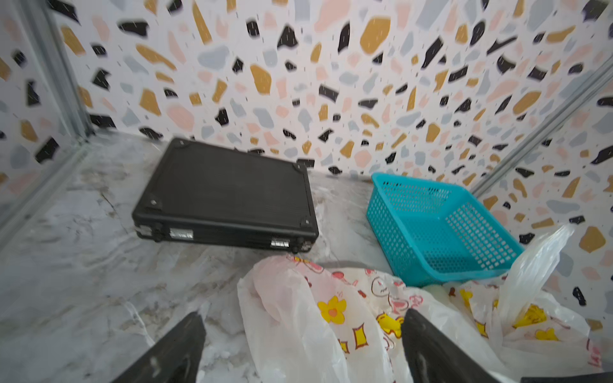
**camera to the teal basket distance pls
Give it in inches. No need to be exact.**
23 inches

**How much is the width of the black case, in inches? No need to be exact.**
7 inches

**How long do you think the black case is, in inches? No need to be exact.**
11 inches

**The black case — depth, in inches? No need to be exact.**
14 inches

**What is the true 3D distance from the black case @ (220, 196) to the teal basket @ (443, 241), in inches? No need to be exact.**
23 inches

